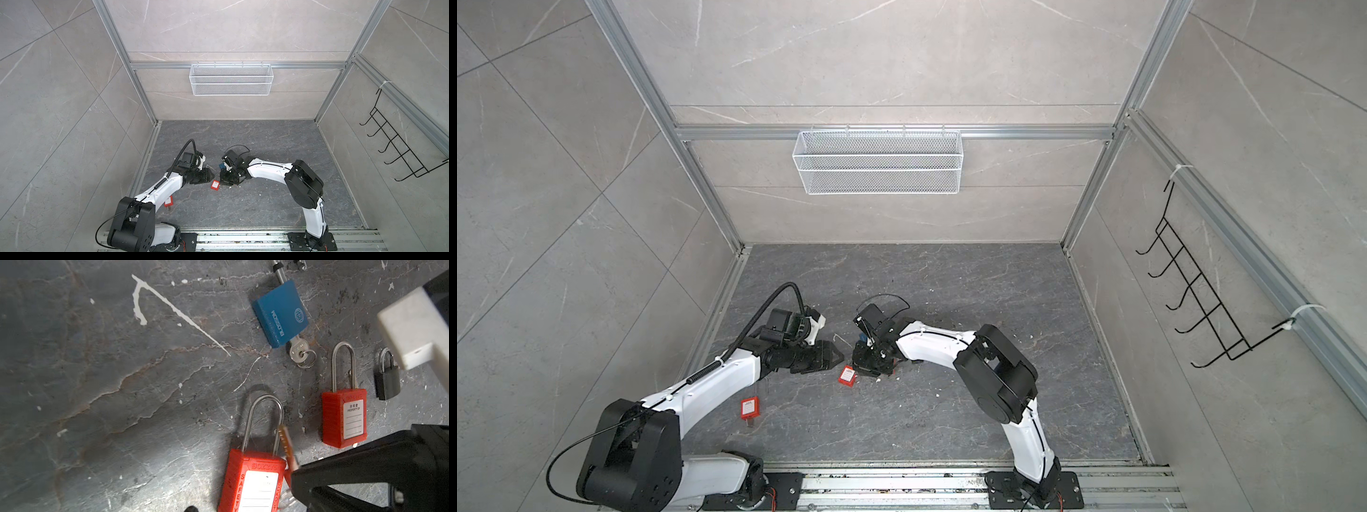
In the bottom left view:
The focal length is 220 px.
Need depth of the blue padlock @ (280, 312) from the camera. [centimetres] roughly 15.2 centimetres
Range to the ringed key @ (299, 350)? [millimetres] roughly 172 millimetres
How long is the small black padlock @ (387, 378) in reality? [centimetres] roughly 5.2 centimetres
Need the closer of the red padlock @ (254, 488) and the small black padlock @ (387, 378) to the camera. the red padlock
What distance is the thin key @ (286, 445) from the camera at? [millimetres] roughly 168 millimetres
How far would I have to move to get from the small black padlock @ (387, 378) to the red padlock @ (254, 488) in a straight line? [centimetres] roughly 18.3 centimetres
